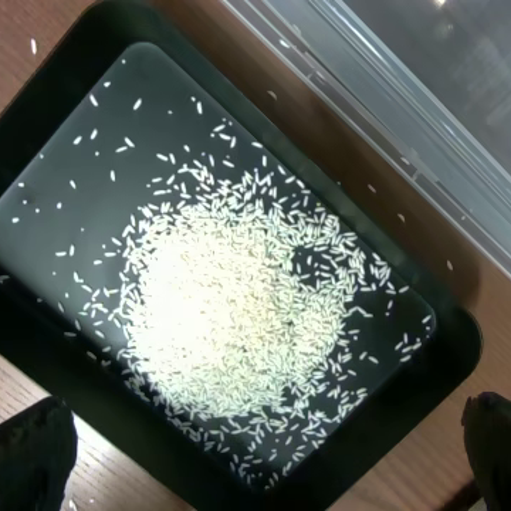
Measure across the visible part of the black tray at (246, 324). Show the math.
Real size ≈ 27.8 cm
Edge pixels: (0, 119), (392, 446)
Size in the image = √((392 − 0)² + (446 − 119)²) = 510 px
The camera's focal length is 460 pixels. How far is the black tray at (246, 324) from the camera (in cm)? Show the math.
Depth = focal length × real size ÷ size in the image = 460 × 27.8 ÷ 510 = 25.1 cm
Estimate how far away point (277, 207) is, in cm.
26.9
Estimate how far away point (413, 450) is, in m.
0.30
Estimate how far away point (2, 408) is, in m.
0.29
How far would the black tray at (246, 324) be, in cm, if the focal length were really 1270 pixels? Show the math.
Depth = focal length × real size ÷ size in the image = 1270 × 27.8 ÷ 510 = 69.2 cm
